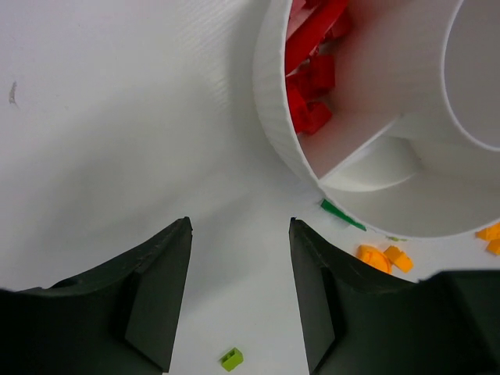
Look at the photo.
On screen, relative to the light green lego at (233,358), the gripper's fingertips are higher.
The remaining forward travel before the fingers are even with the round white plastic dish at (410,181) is 5 cm.
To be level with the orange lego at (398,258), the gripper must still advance 3 cm.
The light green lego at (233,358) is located 15 cm from the end effector's fingertips.
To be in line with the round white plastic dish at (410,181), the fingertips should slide 11 cm right.
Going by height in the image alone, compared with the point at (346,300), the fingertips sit higher.
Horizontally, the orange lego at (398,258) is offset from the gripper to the right.
